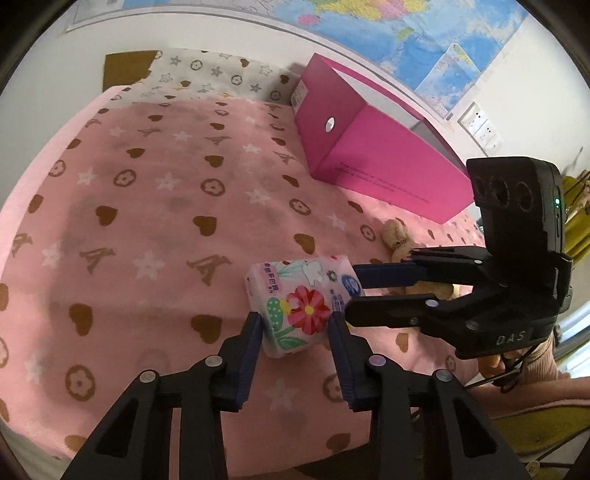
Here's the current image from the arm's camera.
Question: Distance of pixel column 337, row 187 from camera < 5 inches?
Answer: No.

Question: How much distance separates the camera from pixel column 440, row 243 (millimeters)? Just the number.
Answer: 312

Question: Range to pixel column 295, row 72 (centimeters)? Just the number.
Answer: 31.5

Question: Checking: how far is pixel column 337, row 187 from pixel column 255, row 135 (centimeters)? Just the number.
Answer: 11.8

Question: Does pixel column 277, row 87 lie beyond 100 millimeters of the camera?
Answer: Yes.

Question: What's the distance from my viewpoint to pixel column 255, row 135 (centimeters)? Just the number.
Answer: 24.3

